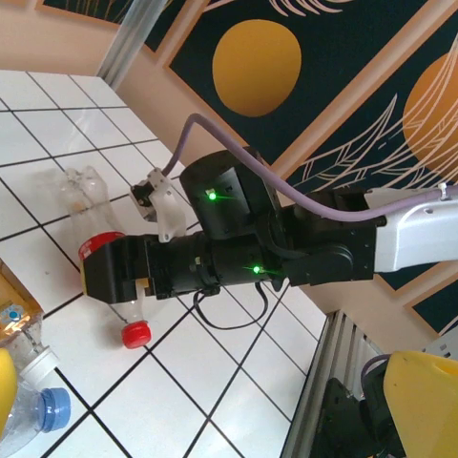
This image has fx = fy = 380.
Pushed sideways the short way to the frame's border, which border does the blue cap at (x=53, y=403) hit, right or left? left
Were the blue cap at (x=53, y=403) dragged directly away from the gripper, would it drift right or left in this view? left
